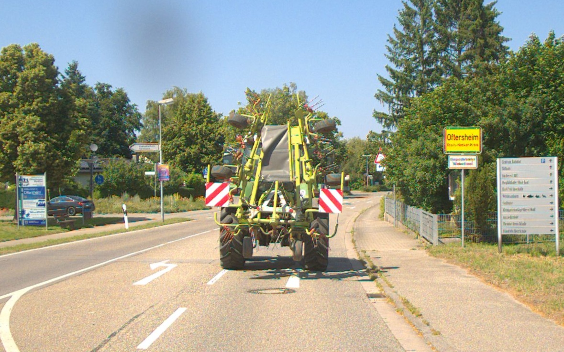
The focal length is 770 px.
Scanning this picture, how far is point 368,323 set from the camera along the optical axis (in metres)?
9.65

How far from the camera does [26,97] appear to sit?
140 ft

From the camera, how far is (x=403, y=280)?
1406 cm

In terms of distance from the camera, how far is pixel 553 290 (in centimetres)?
1134

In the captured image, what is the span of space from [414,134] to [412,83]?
135 ft

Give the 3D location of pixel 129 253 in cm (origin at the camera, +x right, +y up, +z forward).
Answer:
(-400, -195, 2029)

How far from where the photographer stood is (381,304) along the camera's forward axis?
37.5 ft

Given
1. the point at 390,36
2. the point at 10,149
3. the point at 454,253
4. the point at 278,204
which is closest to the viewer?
the point at 278,204

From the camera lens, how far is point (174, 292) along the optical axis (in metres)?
12.5

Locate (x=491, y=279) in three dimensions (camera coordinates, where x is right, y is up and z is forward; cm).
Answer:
(366, -173, 1341)

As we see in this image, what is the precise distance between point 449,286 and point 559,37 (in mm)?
16213

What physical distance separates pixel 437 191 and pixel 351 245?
387 centimetres

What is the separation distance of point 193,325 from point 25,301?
134 inches

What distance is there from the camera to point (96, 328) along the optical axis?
9029 millimetres

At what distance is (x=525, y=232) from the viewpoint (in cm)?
1851

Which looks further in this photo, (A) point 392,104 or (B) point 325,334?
(A) point 392,104

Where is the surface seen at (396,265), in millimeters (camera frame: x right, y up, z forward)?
(2536, -1896, 17041)

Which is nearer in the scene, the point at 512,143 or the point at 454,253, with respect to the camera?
the point at 454,253

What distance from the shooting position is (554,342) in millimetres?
7894

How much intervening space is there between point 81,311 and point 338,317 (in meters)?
3.46

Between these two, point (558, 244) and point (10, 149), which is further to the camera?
point (10, 149)

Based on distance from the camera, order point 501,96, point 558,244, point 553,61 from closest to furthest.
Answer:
point 558,244 < point 553,61 < point 501,96

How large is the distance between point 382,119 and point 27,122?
34828 millimetres
